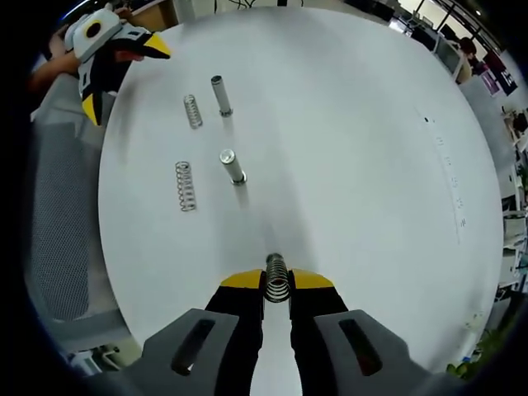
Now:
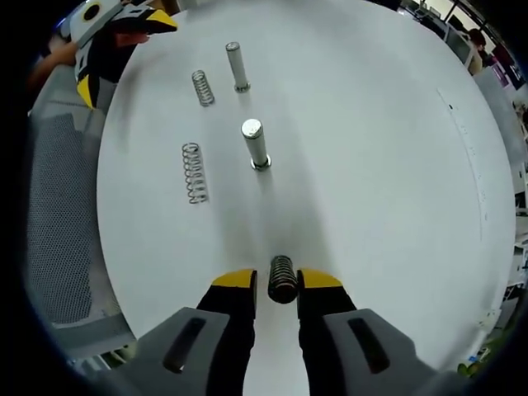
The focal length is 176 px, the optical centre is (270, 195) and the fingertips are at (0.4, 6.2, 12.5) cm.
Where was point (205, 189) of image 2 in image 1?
[194, 200]
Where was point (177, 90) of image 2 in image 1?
[170, 110]
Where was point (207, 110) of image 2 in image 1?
[196, 131]
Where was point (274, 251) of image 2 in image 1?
[262, 252]
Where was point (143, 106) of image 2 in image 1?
[140, 122]
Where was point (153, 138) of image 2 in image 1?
[150, 153]
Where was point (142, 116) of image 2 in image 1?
[139, 133]
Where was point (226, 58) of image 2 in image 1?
[211, 88]
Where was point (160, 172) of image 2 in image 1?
[156, 184]
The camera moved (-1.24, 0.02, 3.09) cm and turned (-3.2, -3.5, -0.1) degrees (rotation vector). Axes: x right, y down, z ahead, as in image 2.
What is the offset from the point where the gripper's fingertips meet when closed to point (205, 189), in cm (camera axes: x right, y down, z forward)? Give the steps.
In image 1: (194, 200)
Lens distortion: small
Corrected for the turn = (194, 200) rotated by (3.2, 3.5, 0.1) degrees = (206, 190)
Disparity in x = 206 - 205 = 1 px, too small to triangulate
Estimated depth ≈ 14.2 cm
Right of the camera ≈ -5.6 cm
Down from the camera ≈ -0.5 cm
Offset = (right, down, depth) - fingertips = (-5.6, -0.5, 14.2) - (0.4, 6.2, 12.5) = (-6.0, -6.7, 1.7) cm
If I closed now, would that point be between the fingertips? no
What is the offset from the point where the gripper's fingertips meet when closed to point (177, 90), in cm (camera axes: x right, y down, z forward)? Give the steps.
In image 1: (170, 110)
Lens distortion: too large to triangulate
Estimated depth ≈ 16.2 cm
Right of the camera ≈ -11.2 cm
Down from the camera ≈ -12.7 cm
Offset = (right, down, depth) - fingertips = (-11.2, -12.7, 16.2) - (0.4, 6.2, 12.5) = (-11.6, -18.9, 3.7) cm
If I closed now, would that point be between the fingertips? no
